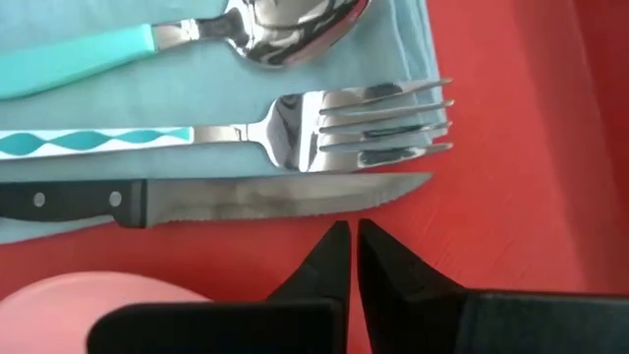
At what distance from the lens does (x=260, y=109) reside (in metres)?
0.119

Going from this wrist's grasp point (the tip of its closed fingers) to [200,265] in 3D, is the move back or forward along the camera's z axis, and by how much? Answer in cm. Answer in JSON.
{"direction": "forward", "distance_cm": 2.5}

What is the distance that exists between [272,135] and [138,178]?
58 millimetres

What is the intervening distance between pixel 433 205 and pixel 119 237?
0.440ft

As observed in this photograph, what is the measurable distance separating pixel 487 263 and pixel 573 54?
0.073 meters

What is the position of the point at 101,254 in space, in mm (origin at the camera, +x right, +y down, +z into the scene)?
(-100, 35, 144)

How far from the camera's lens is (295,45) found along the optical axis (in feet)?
0.372

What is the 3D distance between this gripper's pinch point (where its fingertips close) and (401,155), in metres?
0.032

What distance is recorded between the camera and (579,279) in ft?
0.340

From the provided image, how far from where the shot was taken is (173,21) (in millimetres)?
124

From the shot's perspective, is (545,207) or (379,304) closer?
(379,304)

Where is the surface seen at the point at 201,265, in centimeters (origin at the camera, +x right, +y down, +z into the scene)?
(-5.0, 3.7, 13.4)

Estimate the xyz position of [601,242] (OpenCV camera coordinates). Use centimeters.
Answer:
(9.1, 2.1, 10.2)

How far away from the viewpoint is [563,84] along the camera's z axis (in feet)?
0.334

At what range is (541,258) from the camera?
0.348 feet

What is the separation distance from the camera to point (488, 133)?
107mm

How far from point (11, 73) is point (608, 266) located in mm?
239

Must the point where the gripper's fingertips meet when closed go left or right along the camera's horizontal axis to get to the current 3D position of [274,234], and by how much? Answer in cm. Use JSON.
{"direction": "left", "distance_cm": 2.9}

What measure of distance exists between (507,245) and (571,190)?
0.027 m

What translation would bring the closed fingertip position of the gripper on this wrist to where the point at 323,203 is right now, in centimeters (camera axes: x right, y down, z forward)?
(-0.9, -0.9, 0.7)

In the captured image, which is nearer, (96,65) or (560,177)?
(560,177)

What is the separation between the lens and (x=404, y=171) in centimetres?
11.4

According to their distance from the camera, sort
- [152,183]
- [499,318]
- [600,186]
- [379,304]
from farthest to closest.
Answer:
[152,183] → [600,186] → [379,304] → [499,318]

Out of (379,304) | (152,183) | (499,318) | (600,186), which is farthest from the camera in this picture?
(152,183)

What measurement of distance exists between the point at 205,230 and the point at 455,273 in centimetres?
9.8

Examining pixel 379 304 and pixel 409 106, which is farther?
pixel 409 106

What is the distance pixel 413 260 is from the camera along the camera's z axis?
7.4cm
